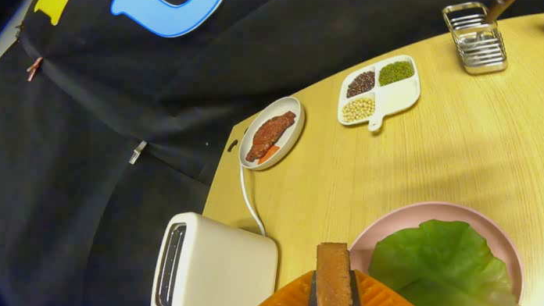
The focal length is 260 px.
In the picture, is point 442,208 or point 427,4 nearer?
point 442,208

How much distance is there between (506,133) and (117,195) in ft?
3.636

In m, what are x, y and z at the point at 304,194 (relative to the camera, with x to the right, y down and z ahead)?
(0.055, 0.082, 0.433)

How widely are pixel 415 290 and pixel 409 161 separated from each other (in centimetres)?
19.6

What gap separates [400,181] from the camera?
301mm

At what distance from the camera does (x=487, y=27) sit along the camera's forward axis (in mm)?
206

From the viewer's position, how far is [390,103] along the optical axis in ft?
1.237

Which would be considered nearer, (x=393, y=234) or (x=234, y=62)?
(x=393, y=234)

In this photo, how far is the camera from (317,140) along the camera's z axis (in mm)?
492

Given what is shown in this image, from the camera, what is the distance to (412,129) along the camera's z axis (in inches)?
13.02

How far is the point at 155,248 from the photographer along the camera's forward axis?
2.795 ft

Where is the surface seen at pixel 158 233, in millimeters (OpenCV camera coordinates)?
(-462, 334, 889)

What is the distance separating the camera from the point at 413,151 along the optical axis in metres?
0.310

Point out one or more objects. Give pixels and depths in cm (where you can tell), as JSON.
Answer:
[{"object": "wire rack", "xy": [476, 38]}, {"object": "green leaf", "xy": [444, 272], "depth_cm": 16.8}, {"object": "white toaster", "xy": [211, 275], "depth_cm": 28.6}, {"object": "pink plate", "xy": [412, 213], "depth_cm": 23.5}, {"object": "wooden table", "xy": [534, 140], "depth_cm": 17.4}]

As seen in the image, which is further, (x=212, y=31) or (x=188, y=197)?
(x=188, y=197)

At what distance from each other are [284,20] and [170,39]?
0.321 metres

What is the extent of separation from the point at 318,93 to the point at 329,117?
0.125 metres

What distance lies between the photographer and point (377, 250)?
244mm
